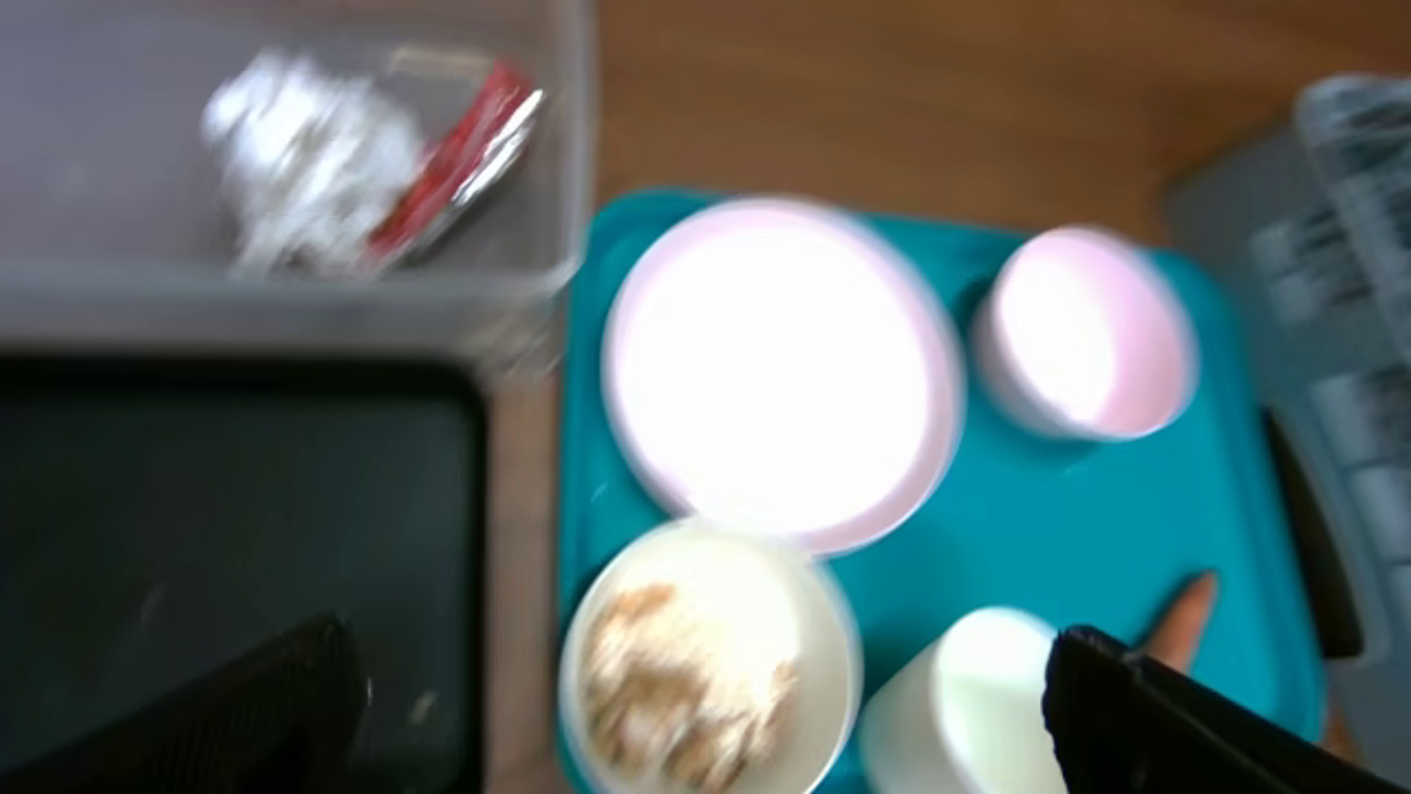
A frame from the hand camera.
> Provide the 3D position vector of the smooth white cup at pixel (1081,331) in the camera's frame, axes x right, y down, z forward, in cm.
(22.6, -4.1, 43.1)
